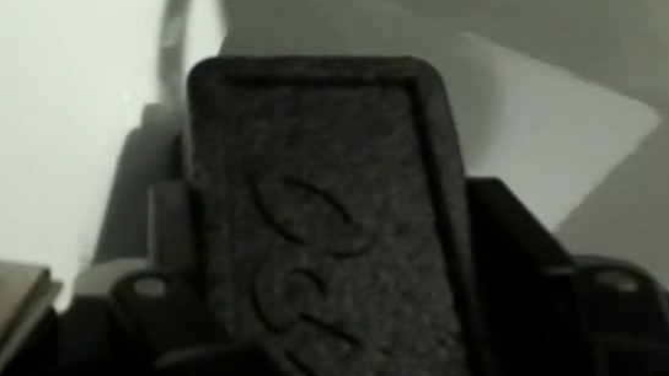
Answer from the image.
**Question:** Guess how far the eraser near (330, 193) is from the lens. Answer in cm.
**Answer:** 15.7 cm

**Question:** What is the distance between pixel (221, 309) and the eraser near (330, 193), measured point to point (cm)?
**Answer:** 3.0 cm

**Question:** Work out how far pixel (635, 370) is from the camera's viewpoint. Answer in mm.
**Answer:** 108 mm

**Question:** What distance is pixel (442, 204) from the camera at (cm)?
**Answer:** 16.0 cm

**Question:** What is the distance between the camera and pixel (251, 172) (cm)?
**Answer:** 15.6 cm

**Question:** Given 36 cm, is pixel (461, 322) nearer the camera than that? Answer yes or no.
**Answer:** yes

